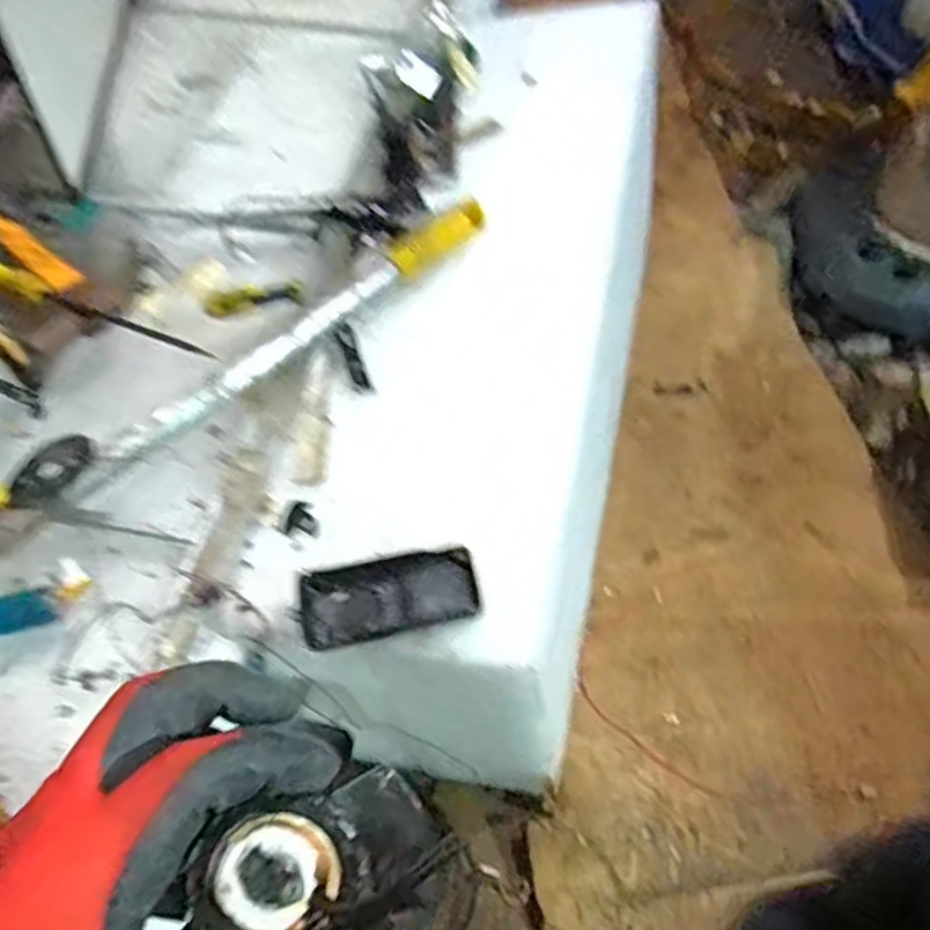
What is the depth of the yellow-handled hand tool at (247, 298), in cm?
68.8
